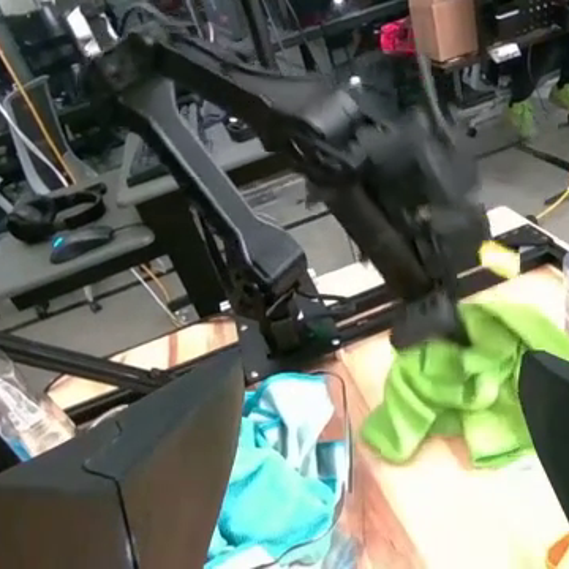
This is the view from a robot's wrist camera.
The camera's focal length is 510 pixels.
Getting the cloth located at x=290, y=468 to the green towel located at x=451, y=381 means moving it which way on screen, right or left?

right

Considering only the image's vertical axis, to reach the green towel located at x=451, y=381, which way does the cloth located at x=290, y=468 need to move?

up

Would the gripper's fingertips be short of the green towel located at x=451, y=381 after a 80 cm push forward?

Nope

